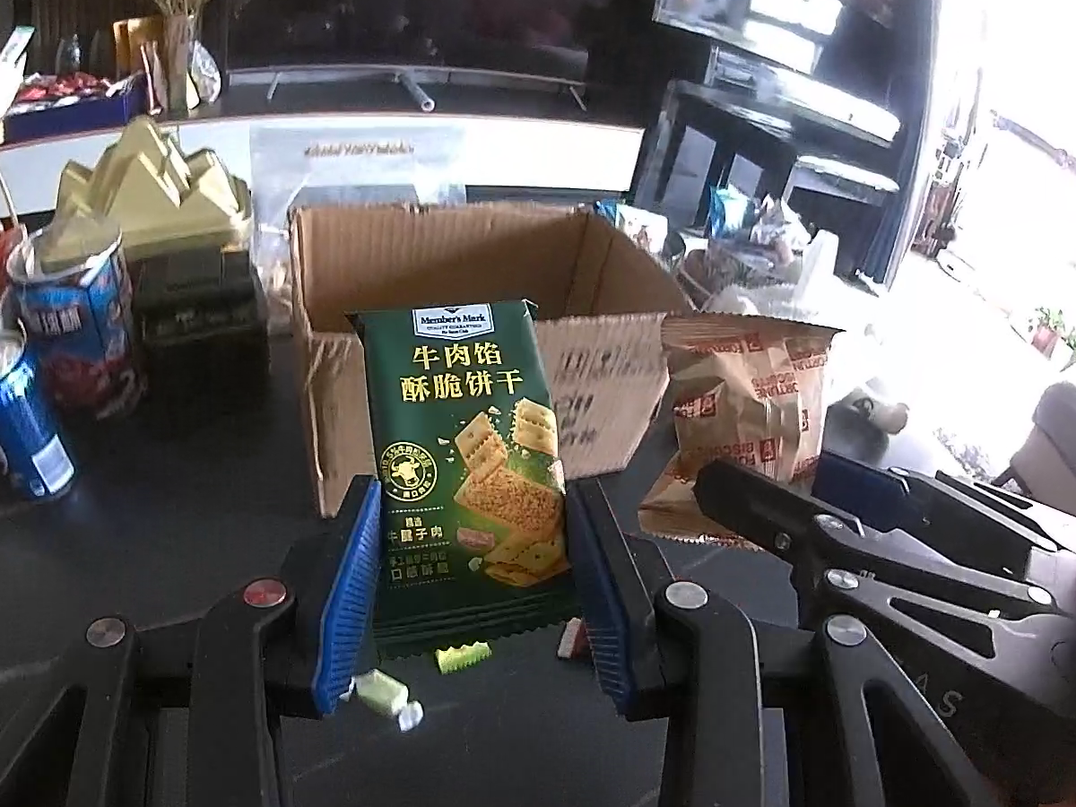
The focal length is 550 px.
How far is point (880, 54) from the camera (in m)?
1.645
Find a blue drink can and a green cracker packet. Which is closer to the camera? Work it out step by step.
Blue drink can: at (10, 408), depth ≈ 24.8 cm
Green cracker packet: at (463, 420), depth ≈ 12.9 cm
Compare the depths: 12.9 < 24.8
Closer to the camera: green cracker packet
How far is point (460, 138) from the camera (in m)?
0.493
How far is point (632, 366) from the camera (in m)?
0.324
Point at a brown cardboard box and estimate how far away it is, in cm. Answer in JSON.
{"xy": [603, 295], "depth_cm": 42.1}
